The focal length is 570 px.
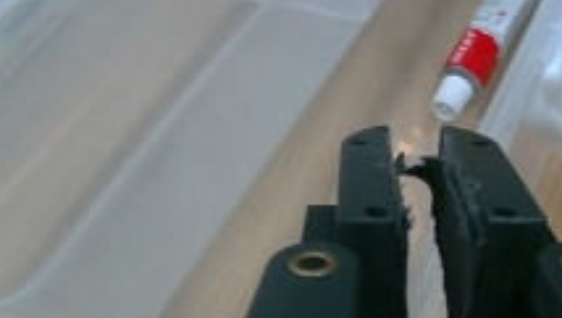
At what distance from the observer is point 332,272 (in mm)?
73

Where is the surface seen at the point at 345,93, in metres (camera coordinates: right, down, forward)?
(0.034, -0.033, 0.291)

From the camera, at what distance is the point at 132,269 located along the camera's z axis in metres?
0.27

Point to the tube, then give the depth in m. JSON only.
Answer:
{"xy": [492, 24], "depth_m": 0.256}

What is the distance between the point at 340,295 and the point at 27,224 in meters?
0.28

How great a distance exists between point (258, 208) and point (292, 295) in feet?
0.65

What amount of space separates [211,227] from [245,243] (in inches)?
0.82

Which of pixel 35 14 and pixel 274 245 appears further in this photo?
pixel 35 14

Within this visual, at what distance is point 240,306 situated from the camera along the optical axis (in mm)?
239

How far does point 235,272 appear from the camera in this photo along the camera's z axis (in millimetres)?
250

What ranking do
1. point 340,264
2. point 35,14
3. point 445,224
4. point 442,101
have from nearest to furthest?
point 340,264 → point 445,224 → point 442,101 → point 35,14

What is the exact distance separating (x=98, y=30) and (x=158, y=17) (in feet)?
0.14

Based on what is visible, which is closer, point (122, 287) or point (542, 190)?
point (542, 190)

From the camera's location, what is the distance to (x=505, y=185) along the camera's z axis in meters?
0.09

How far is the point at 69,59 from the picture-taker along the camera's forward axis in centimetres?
38.2

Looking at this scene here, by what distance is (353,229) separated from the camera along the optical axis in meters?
0.08

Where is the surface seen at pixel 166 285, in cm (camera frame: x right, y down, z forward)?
(-4.9, 5.6, 25.8)

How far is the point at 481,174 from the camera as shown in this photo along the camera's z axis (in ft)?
0.29
